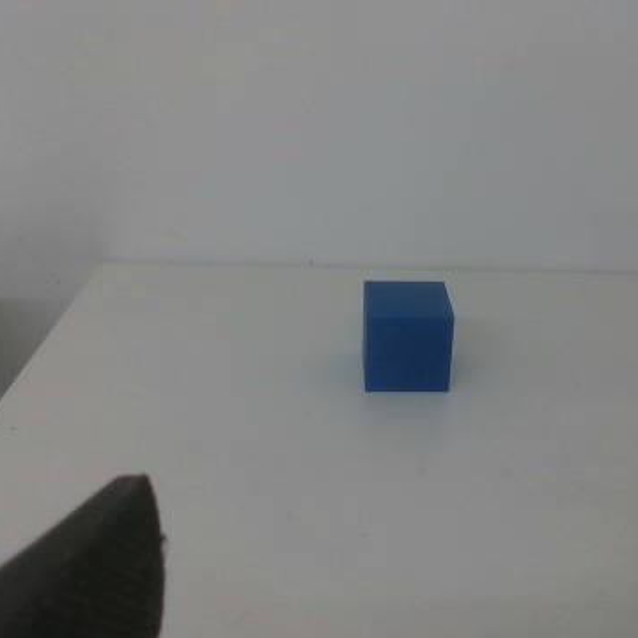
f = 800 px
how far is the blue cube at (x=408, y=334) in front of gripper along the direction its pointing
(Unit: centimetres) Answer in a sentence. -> The along-axis distance from the fingertips to the blue cube at (x=408, y=334) works out to 33.4 cm.
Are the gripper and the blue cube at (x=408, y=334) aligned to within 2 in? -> nope
